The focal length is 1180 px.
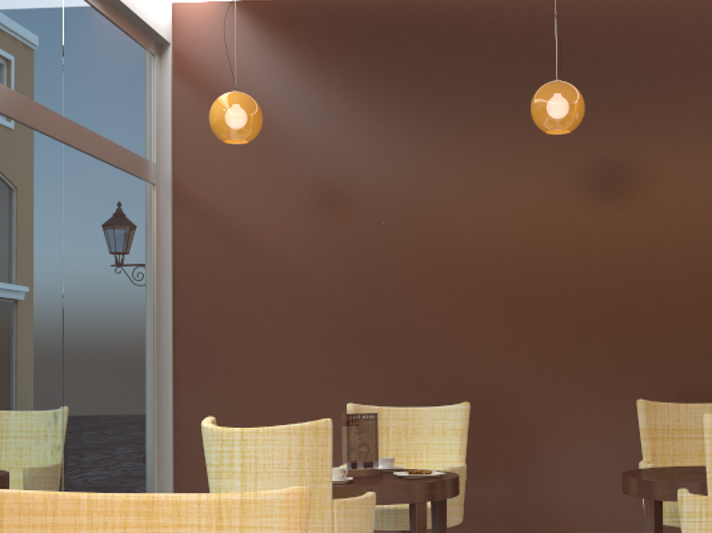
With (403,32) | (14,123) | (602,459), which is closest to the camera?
(14,123)

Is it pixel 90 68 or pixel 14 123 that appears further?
pixel 90 68

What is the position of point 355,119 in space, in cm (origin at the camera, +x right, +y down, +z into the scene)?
(0, -101, 820)

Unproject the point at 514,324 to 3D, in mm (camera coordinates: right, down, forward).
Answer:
(1058, 388, 7854)

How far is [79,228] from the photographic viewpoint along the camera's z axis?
6.93 meters

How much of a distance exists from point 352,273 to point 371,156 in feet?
2.68

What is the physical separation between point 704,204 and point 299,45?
9.77 feet

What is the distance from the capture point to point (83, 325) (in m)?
6.94

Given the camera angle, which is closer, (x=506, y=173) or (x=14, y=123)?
(x=14, y=123)

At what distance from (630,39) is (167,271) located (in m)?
3.51

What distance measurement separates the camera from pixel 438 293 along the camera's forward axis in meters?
7.99

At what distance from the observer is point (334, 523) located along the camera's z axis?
4.91 m

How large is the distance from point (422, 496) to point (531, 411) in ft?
7.90

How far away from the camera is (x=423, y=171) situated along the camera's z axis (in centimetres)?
808

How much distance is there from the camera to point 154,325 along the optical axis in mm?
8166

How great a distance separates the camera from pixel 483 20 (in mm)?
8071

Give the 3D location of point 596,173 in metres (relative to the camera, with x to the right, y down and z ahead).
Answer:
(1.60, -0.62, 7.78)

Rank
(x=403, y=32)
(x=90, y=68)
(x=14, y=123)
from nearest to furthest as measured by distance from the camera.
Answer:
1. (x=14, y=123)
2. (x=90, y=68)
3. (x=403, y=32)

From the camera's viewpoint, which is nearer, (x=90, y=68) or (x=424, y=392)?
(x=90, y=68)

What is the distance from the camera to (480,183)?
7983 mm

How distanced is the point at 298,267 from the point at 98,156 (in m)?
1.63

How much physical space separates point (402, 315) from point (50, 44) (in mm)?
2867

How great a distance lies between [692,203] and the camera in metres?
7.55
